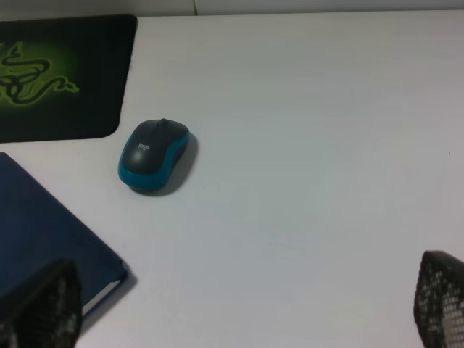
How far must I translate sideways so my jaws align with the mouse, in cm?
left 7.9 cm
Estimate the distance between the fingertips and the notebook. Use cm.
35.2 cm
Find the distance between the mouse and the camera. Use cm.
43.1 cm
